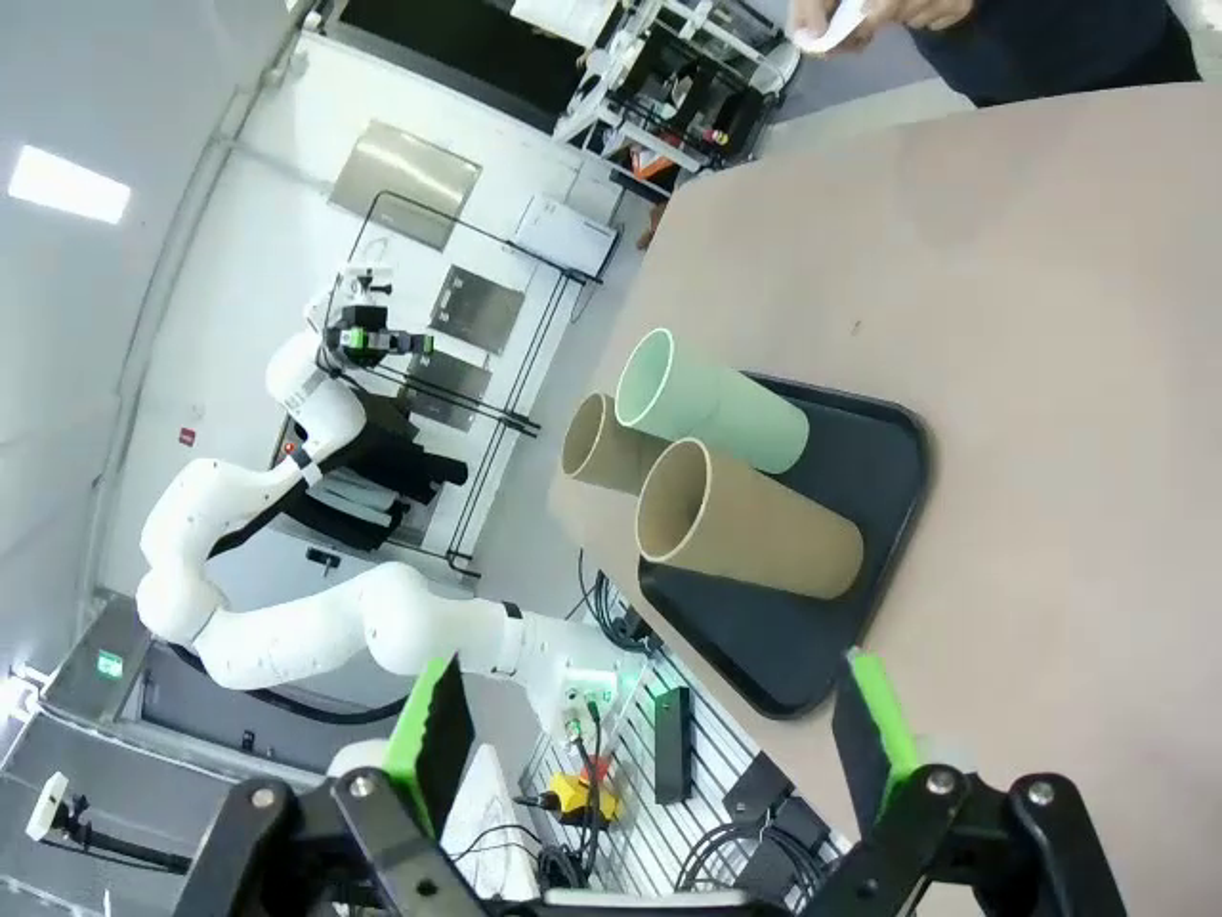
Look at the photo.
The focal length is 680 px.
depth of the mint cup near <673, 392>
I need it in cm. Answer in a sentence.
=> The distance from the camera to the mint cup near <673, 392> comes out to 52.3 cm.
The tall tapered tan-brown matte tumbler near <715, 516> width (cm)? Answer in a sentence.
=> To fit around the tall tapered tan-brown matte tumbler near <715, 516>, the fingers should spread 7.3 cm.
Longest visible extent of the tall tapered tan-brown matte tumbler near <715, 516> (cm)? Answer in a sentence.
=> At its longest, the tall tapered tan-brown matte tumbler near <715, 516> measures roughly 17.1 cm.
